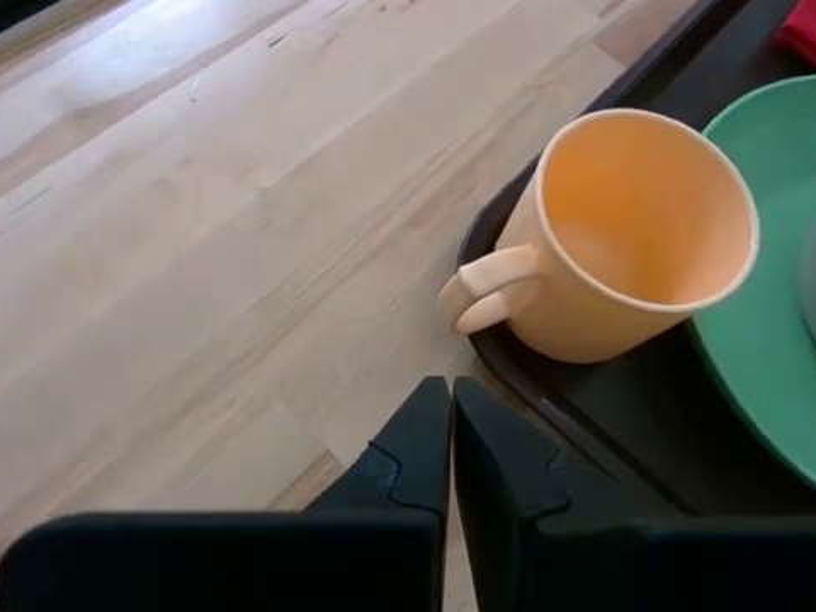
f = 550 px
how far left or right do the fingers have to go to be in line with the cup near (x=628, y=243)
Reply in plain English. Best guess: 10.0 centimeters to the right.
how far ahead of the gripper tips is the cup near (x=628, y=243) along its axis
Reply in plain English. Roughly 17.3 centimeters ahead of the tips.
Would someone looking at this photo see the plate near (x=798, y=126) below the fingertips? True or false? False.
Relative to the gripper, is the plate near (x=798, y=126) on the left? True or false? False.
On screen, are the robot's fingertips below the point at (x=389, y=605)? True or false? False.
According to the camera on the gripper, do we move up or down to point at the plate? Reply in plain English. Up, in its own frame.
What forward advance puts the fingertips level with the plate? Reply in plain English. Estimated 23.9 centimeters.
